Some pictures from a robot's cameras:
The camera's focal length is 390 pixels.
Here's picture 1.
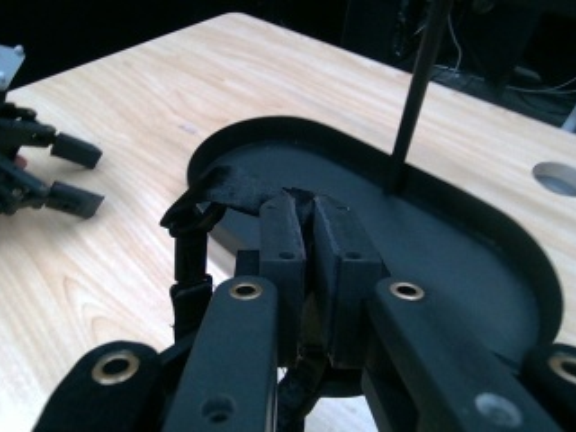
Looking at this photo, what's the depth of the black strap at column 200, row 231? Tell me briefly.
Roughly 109 millimetres from the viewpoint.
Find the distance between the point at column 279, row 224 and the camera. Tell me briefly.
93 millimetres, roughly.
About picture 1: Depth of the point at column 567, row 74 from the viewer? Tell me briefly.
The camera is 1655 millimetres from the point at column 567, row 74.
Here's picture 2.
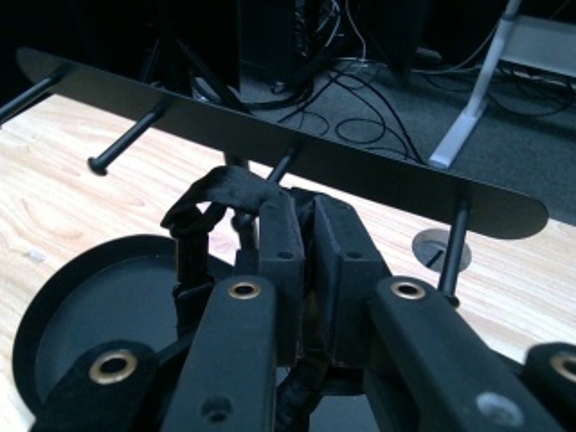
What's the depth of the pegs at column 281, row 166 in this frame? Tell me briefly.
The camera is 149 millimetres from the pegs at column 281, row 166.
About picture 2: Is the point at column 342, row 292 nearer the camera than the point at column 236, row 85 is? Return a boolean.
True
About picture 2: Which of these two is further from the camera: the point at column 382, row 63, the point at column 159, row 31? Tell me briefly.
The farther one is the point at column 382, row 63.
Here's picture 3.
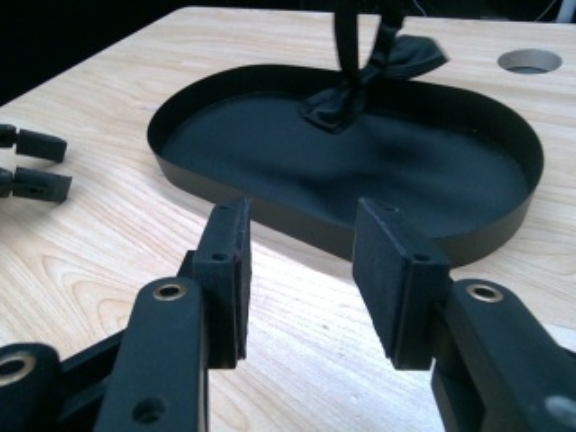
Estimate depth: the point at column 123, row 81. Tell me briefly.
I'd estimate 478 millimetres.
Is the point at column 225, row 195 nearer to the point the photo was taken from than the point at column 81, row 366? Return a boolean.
False
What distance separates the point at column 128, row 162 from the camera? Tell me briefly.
The point at column 128, row 162 sits about 346 millimetres away.
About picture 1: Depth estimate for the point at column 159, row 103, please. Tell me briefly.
453 millimetres.
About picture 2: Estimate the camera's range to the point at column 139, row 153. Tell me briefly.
446 millimetres or so.
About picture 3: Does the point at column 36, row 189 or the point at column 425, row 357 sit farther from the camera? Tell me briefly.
The farther one is the point at column 36, row 189.
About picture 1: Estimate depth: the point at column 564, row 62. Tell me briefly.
About 1658 millimetres from the camera.
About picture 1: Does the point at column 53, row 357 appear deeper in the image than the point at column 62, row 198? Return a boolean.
False
